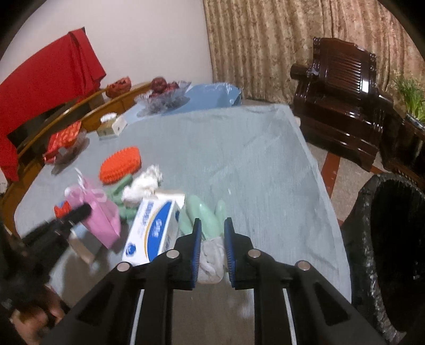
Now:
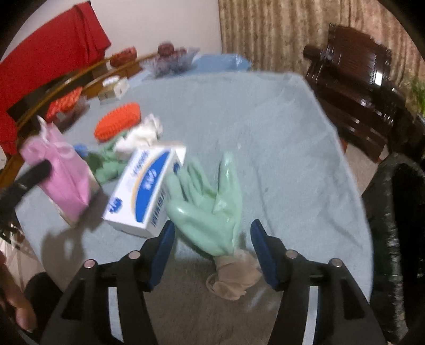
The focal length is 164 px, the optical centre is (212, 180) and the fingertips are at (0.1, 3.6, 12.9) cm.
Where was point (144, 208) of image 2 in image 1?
[155, 252]
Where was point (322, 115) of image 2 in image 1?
[306, 149]
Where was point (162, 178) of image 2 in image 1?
[167, 227]
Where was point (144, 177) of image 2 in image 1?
[152, 225]
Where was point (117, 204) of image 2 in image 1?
[131, 249]
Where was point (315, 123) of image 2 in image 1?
[299, 159]
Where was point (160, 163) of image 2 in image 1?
[164, 213]
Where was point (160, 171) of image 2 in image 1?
[165, 220]
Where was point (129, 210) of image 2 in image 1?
[143, 254]
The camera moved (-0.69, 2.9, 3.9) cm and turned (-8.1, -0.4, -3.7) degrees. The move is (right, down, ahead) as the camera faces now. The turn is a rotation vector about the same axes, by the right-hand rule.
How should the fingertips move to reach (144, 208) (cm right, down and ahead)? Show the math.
In image 1: (155, 252)
Lens distortion: too large to triangulate
Depth ≈ 14.1 cm
Right of the camera ≈ -6.3 cm
Down from the camera ≈ 2.6 cm
From the fingertips = (right, down, depth) - fingertips = (-6.3, 2.6, 14.1) - (0.1, 3.6, 12.9) = (-6.4, -1.0, 1.2) cm
Between the fingers? no
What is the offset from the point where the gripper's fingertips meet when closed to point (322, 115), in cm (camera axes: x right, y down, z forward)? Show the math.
In image 1: (306, 149)
Lens distortion: too large to triangulate
Depth ≈ 22.0 cm
Right of the camera ≈ 19.2 cm
Down from the camera ≈ -11.5 cm
From the fingertips = (right, down, depth) - fingertips = (19.2, -11.5, 22.0) - (0.1, 3.6, 12.9) = (19.1, -15.1, 9.1) cm
Between the fingers? no
